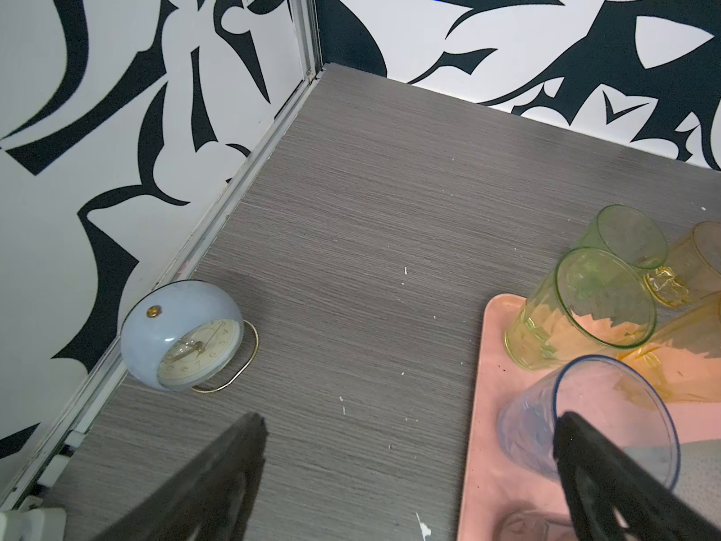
Query: how much to nudge the hand left or right for the round blue clock
Use centimetres. Round it.
Result: Best guess: 18 cm to the left.
Query: Going 10 cm along the direction the fingers point: short of the round blue clock still?
Result: Yes.
